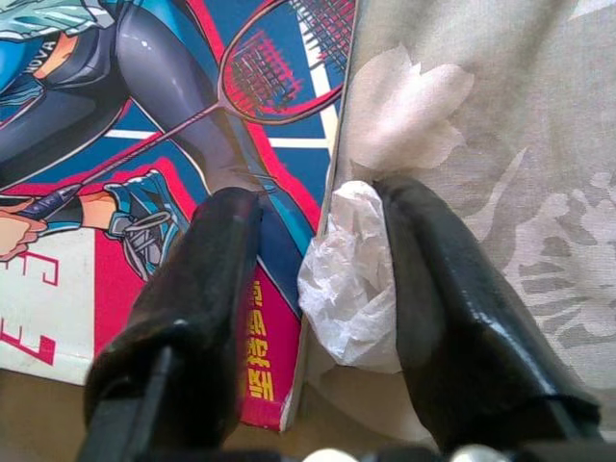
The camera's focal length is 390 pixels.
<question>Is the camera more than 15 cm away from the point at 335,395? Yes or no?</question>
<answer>no</answer>
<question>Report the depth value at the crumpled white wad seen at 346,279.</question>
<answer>9.1 cm</answer>
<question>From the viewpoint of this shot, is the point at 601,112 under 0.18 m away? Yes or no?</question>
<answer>yes</answer>
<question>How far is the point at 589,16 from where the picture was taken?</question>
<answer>10.0 cm</answer>
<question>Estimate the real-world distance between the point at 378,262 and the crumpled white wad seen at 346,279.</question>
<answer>0.9 cm</answer>
